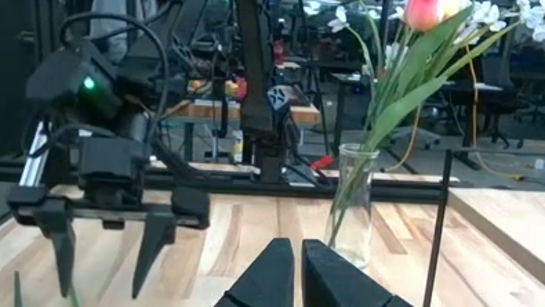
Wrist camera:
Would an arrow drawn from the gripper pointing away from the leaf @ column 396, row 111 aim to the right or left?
left
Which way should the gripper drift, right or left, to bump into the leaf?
right
